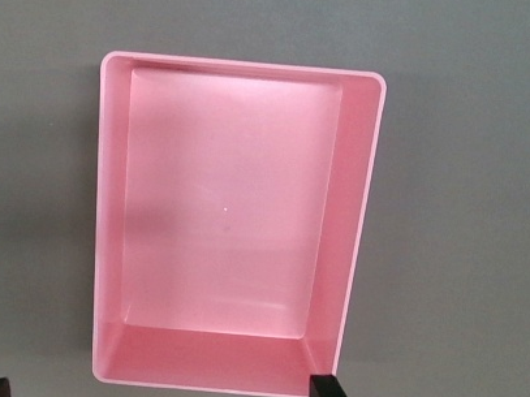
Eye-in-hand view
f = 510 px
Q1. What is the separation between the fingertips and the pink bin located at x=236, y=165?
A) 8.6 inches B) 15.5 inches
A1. B

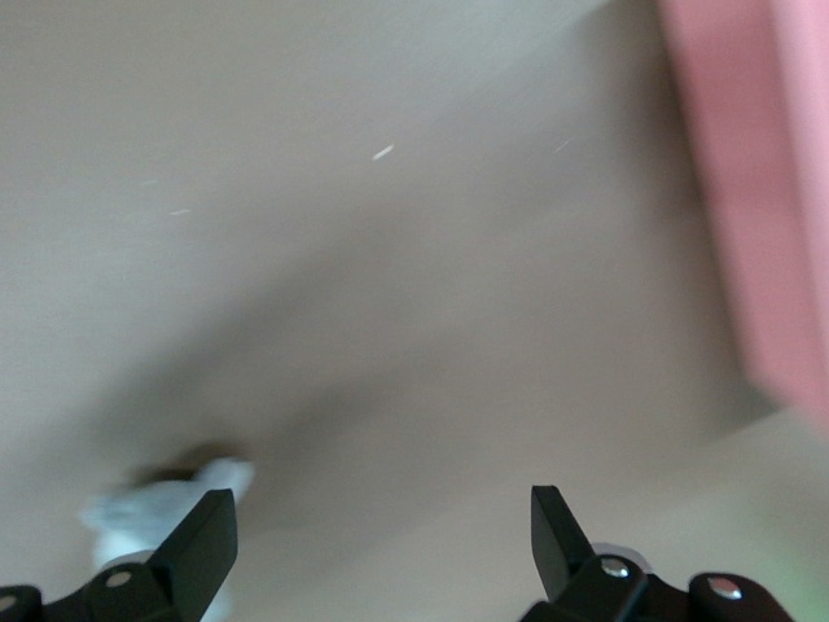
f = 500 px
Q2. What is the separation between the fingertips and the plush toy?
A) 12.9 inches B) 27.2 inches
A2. A

